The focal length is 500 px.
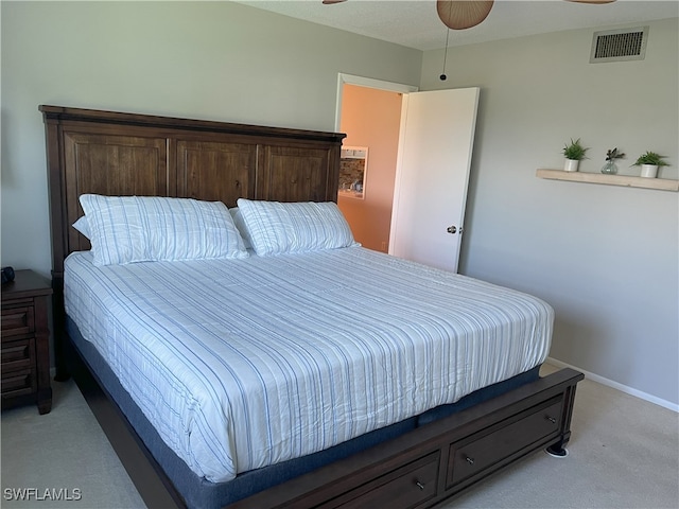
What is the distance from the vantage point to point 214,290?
2.27 metres

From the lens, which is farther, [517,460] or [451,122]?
[451,122]

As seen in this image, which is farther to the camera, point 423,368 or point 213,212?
point 213,212

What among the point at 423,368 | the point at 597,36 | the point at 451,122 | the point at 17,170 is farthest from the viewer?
the point at 451,122

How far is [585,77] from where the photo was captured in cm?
340

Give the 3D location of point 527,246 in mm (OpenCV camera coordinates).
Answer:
(1451, -61, 3814)

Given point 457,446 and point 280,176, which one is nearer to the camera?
point 457,446

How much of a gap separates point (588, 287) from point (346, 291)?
2.03 metres

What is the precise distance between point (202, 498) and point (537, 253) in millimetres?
3072

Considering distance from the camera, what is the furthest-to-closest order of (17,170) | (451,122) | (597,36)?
1. (451,122)
2. (597,36)
3. (17,170)

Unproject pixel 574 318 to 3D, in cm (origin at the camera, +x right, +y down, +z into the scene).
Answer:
(170, 47, 359)

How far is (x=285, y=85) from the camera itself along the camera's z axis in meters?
3.64

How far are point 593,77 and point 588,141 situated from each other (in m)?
0.42

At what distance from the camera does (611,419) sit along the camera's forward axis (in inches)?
118

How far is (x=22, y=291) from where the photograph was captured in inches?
95.4

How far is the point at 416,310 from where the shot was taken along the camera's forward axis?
2166mm

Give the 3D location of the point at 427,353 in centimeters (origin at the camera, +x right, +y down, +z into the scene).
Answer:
(33, 38, 189)

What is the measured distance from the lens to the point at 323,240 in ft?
10.9

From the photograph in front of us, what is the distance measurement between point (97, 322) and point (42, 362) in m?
0.64

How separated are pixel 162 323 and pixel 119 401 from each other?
0.52m

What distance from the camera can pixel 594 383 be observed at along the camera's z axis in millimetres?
3484

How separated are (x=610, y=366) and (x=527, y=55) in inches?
91.2

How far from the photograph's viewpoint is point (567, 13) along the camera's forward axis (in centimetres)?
308
